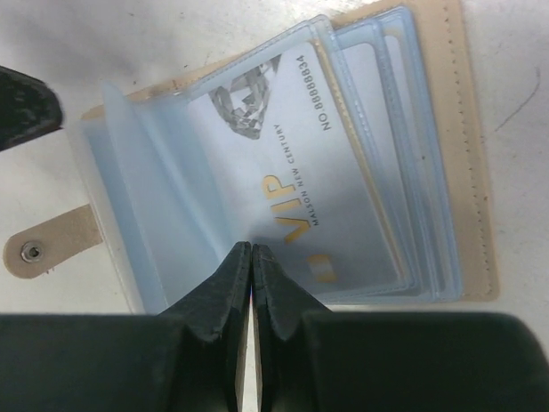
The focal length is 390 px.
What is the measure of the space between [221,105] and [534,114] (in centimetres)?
9.9

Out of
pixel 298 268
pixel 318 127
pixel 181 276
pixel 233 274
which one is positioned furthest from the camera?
pixel 181 276

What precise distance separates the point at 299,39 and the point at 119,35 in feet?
0.27

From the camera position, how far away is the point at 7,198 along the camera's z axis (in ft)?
0.73

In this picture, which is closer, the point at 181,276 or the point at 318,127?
the point at 318,127

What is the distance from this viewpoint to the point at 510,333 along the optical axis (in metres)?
0.03

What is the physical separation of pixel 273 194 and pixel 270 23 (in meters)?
0.06

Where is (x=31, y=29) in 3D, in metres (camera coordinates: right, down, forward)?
(-0.113, -0.082, 0.173)

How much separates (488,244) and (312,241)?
0.191ft

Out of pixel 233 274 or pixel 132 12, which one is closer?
pixel 233 274

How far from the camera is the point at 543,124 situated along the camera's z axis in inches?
4.58

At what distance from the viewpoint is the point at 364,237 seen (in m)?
0.14

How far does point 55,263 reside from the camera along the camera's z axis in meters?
0.18

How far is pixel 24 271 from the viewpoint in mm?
166

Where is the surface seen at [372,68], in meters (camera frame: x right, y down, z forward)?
(0.030, -0.042, 0.119)

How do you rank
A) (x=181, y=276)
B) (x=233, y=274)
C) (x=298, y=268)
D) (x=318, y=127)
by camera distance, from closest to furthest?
(x=233, y=274) → (x=318, y=127) → (x=298, y=268) → (x=181, y=276)

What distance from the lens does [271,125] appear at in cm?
13.3

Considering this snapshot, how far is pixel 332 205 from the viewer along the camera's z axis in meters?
0.14

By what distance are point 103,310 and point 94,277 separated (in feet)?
0.07

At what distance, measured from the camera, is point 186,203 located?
161 millimetres

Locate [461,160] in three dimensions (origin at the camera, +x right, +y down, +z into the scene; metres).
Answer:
(0.059, -0.014, 0.125)

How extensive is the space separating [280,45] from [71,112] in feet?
0.37
